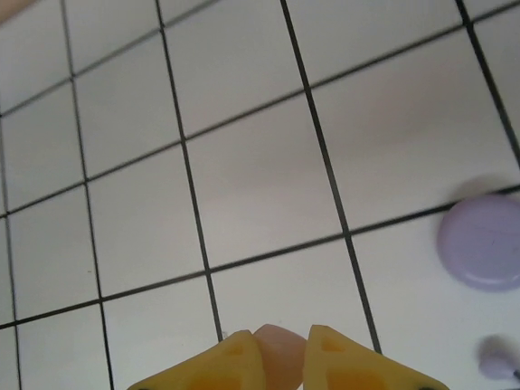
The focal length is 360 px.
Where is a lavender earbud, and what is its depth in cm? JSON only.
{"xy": [506, 366], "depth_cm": 17.2}
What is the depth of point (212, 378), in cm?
7.1
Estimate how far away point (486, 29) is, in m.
0.20
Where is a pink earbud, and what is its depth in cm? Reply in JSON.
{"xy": [280, 353], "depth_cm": 8.3}
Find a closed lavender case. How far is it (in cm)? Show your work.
Position in the image: (493, 242)
Edge pixels: (493, 194), (493, 291)
Size in pixels = 291 − 194 = 97 px
Physical size ≈ 4.8 cm
Distance = focal length × physical size ÷ size in pixels = 360 × 4.8 ÷ 97 = 17.8 cm
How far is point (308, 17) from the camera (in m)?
0.24
